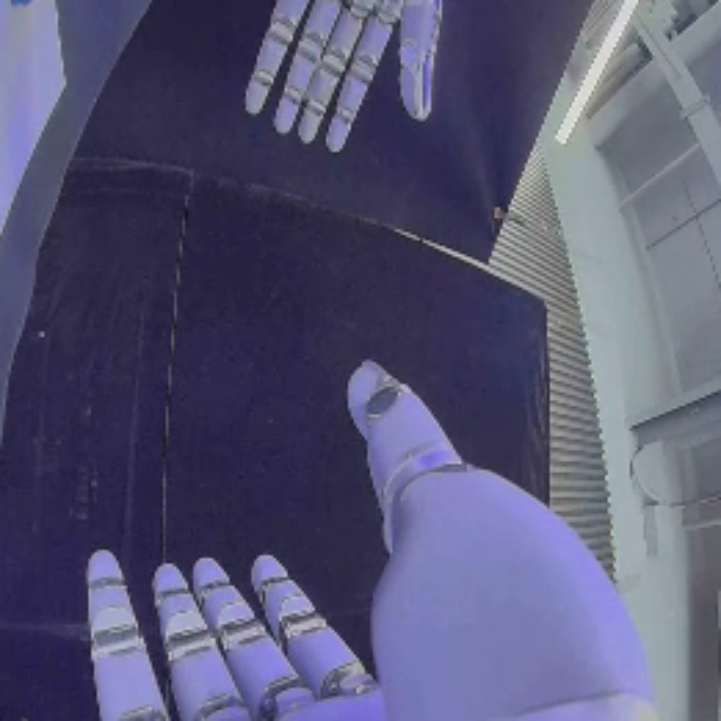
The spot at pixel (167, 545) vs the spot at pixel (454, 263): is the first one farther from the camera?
no
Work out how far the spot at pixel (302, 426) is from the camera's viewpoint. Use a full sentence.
From the lens, the spot at pixel (302, 426) is about 82.3 cm away.
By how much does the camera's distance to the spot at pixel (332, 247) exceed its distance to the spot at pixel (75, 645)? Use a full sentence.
Relative to the camera, the spot at pixel (332, 247) is deeper than the spot at pixel (75, 645) by 41.9 cm.
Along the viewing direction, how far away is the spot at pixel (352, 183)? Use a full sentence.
The z-distance from the camera to the spot at pixel (352, 183) is 92.5 cm.
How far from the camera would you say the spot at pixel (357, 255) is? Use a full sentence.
Relative to the camera, the spot at pixel (357, 255) sits at a depth of 96.2 cm.
